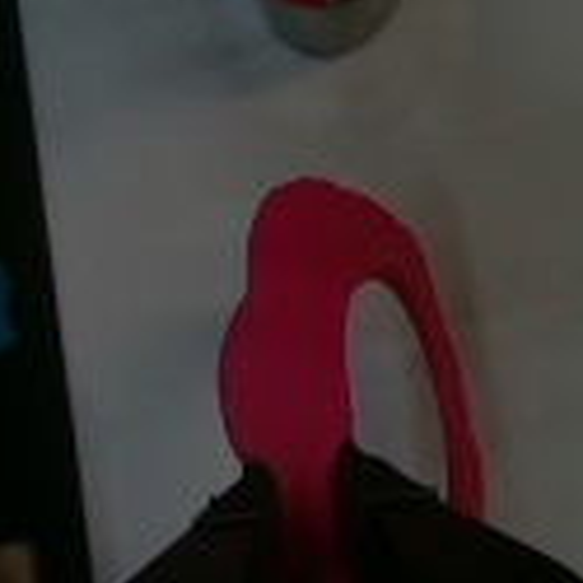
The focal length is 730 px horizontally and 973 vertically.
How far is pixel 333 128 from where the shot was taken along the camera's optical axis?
0.925 ft

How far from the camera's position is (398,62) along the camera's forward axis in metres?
0.281

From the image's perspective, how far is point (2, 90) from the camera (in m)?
0.298

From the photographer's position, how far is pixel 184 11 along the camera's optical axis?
29.2 centimetres

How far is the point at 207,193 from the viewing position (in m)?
0.286

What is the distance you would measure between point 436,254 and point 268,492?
164 millimetres

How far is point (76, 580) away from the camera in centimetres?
28.1

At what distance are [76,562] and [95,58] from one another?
150mm

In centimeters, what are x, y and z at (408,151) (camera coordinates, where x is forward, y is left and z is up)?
(27.8, -4.4, 3.9)

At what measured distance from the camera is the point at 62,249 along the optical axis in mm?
290

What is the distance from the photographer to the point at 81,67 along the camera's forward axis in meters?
0.295

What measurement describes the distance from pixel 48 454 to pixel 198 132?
0.112 metres

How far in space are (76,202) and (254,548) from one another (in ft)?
0.691

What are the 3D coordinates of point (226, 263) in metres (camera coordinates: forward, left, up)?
(0.283, 0.025, 0.008)
